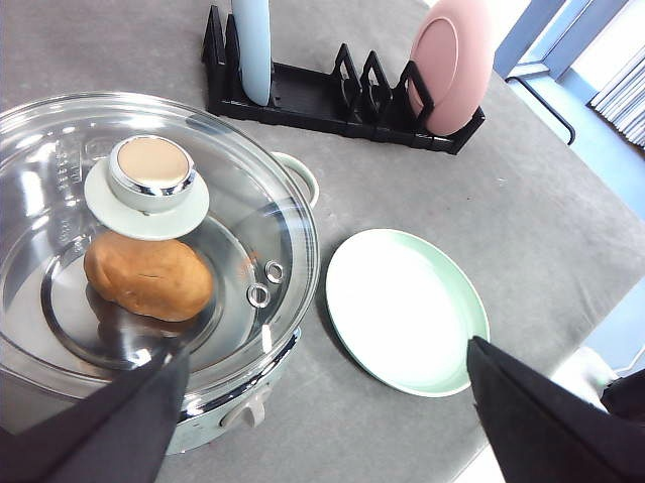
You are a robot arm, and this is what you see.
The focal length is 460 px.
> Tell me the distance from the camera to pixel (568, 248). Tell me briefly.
Somewhere near 0.721 meters.
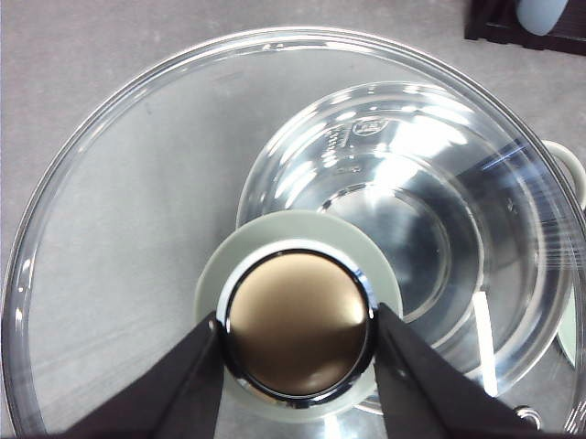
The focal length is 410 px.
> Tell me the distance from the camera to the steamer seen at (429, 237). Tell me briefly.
Somewhere near 0.396 meters.
